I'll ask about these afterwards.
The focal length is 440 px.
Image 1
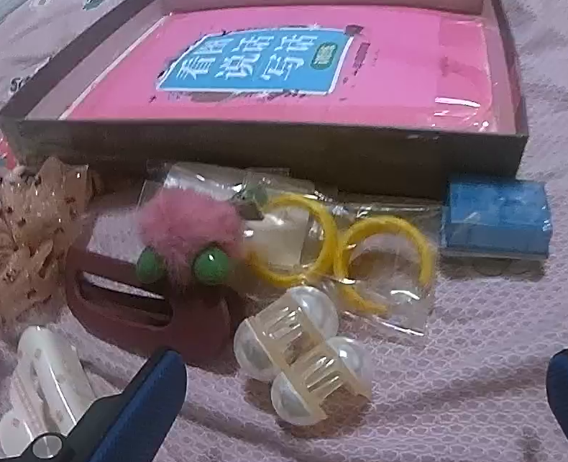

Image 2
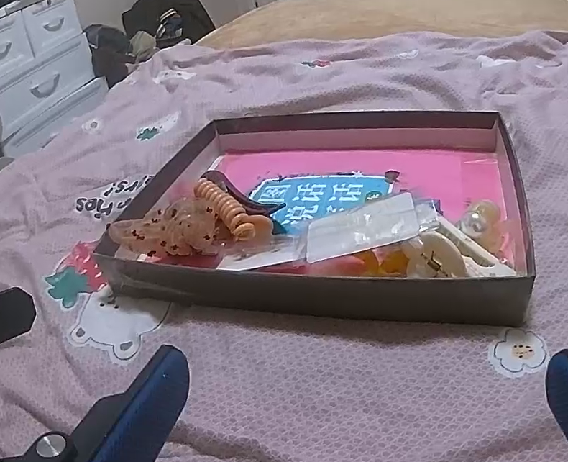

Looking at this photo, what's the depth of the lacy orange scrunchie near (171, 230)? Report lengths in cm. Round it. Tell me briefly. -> Somewhere near 31 centimetres.
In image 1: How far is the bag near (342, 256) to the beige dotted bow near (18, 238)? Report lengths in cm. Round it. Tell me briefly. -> Approximately 16 centimetres.
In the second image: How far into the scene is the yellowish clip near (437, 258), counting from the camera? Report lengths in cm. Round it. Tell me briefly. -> About 24 centimetres.
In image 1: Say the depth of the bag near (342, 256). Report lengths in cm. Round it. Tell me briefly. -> It's 16 centimetres away.
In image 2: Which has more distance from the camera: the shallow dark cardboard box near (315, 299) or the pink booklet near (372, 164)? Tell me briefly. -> The pink booklet is farther.
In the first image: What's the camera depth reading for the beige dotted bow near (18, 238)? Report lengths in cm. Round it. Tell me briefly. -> The depth is 20 centimetres.
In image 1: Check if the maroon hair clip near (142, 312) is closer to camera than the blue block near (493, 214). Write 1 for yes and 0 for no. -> 0
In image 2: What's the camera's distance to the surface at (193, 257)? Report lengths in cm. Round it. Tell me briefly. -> Roughly 33 centimetres from the viewpoint.
